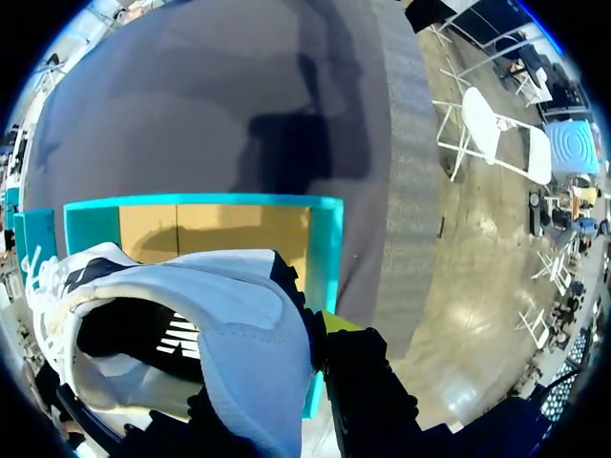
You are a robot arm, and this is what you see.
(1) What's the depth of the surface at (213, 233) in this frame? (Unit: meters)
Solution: Estimated at 0.280 m.
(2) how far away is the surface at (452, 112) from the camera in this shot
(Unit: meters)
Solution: That's 1.014 m.
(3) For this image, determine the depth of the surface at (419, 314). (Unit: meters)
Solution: Maybe 0.341 m.
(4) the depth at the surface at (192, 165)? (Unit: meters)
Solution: Approximately 0.265 m.
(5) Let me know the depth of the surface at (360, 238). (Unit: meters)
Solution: 0.304 m or so.
